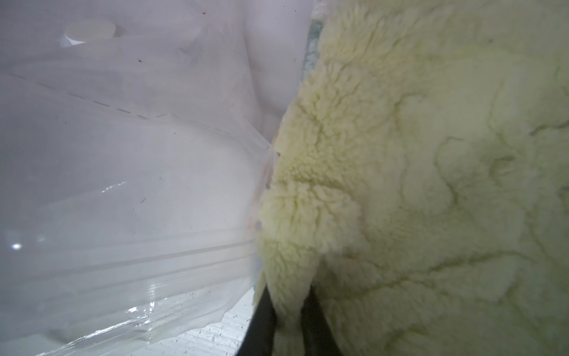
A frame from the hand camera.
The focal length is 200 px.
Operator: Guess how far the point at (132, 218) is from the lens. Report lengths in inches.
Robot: It's 9.8 in away.
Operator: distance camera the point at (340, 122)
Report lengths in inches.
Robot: 3.0 in, roughly.
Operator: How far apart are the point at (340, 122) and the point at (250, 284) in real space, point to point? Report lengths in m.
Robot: Estimated: 0.224 m.
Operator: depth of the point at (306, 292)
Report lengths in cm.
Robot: Roughly 8.0 cm.
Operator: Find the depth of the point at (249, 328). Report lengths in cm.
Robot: It's about 6.7 cm away.
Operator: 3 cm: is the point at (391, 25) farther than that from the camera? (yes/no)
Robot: Yes.
